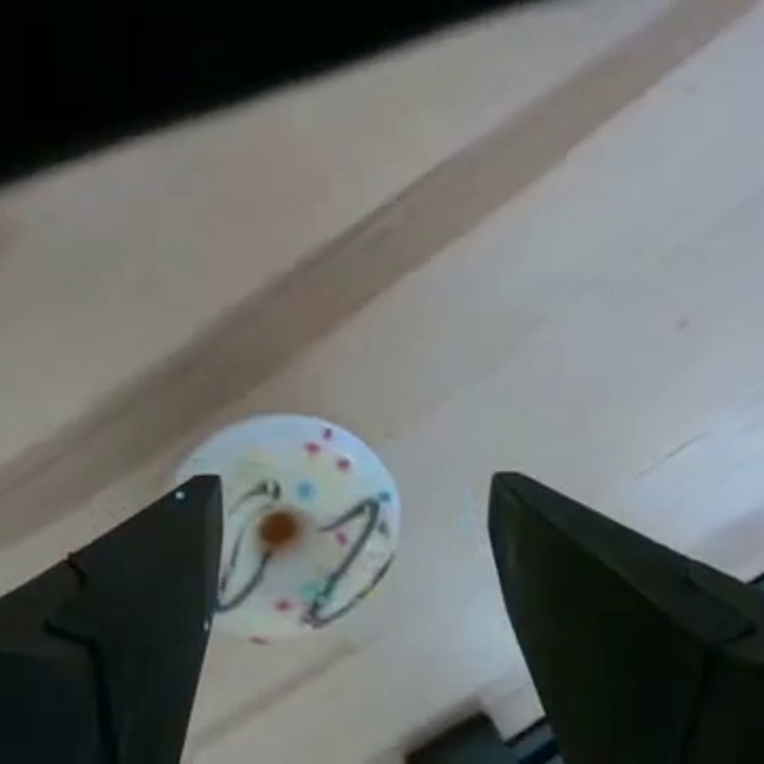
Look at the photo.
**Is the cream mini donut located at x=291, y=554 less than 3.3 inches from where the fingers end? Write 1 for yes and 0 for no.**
1

